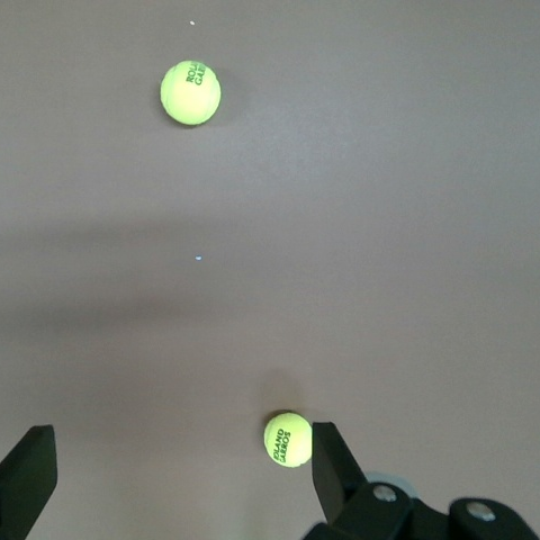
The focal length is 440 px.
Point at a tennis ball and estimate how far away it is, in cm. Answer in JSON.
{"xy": [189, 87], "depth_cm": 47.0}
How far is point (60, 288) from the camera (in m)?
0.576
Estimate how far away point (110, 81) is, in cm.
52.3
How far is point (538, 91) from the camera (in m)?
0.530
